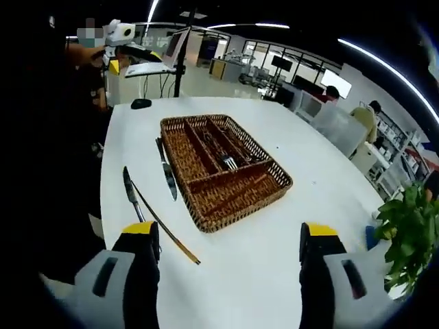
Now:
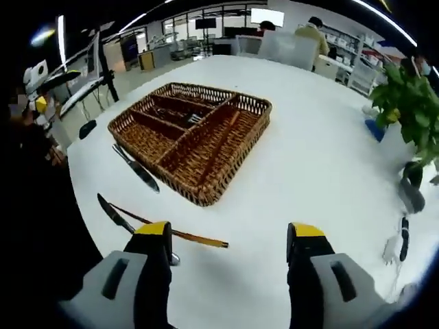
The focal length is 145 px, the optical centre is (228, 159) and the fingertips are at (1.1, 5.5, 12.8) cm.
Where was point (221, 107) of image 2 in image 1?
[254, 165]
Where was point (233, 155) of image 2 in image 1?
[241, 211]
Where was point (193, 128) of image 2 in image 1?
[226, 173]
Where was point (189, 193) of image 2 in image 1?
[197, 218]
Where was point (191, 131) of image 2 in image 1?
[223, 174]
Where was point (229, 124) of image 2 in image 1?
[253, 181]
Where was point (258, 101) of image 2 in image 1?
[284, 174]
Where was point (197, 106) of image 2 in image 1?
[237, 153]
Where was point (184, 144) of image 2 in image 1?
[212, 180]
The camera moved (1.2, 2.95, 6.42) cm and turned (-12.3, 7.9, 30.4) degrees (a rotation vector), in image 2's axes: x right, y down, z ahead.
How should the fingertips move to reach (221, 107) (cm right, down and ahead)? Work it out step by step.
Match in image 1: (254, 165)
Lens distortion: too large to triangulate
Depth ~ 29.3 cm
Right of the camera ~ -1.5 cm
Down from the camera ~ -11.1 cm
From the fingertips = (right, down, depth) - fingertips = (-1.5, -11.1, 29.3) - (1.1, 5.5, 12.8) = (-2.6, -16.6, 16.5) cm
Between the fingers? no
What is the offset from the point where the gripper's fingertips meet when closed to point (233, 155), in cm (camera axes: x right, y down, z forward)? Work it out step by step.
Match in image 1: (241, 211)
Lens distortion: too large to triangulate
Depth ~ 19.8 cm
Right of the camera = (x - centre x) * depth / focal length = (233 - 228) * 19.8 / 145 = 0.7 cm
Down from the camera = (y - centre y) * depth / focal length = (155 - 159) * 19.8 / 145 = -0.5 cm
From the fingertips = (right, down, depth) - fingertips = (0.7, -0.5, 19.8) - (1.1, 5.5, 12.8) = (-0.4, -6.0, 7.0) cm
Between the fingers? no
